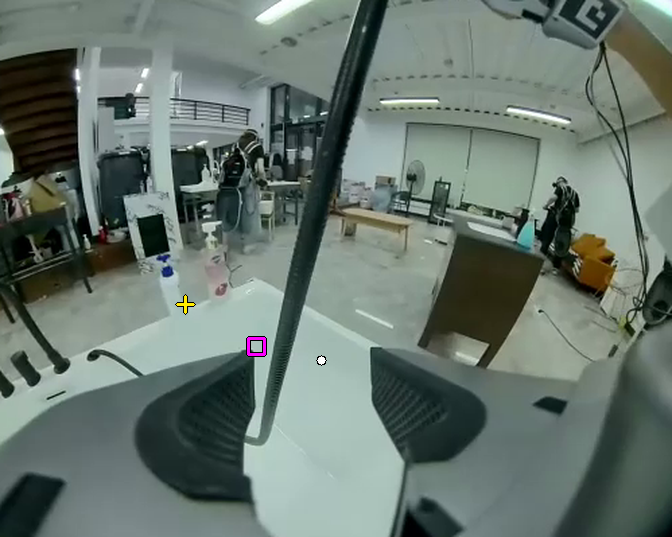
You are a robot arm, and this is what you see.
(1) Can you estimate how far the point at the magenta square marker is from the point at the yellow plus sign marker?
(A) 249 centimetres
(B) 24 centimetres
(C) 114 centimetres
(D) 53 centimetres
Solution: (B) 24 centimetres
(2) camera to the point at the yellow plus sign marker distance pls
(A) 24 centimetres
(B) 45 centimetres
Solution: (B) 45 centimetres
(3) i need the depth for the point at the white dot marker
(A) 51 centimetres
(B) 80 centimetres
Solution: (A) 51 centimetres
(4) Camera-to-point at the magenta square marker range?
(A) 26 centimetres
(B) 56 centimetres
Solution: (B) 56 centimetres
